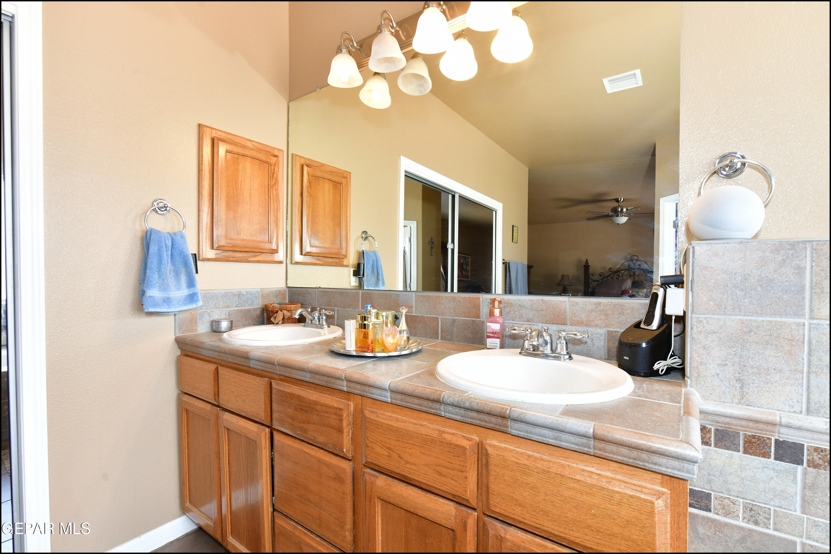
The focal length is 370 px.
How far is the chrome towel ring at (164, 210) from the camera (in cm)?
154.4
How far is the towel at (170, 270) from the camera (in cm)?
151.2
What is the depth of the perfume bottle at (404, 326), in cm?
128.0
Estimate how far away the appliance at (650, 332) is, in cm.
103.0
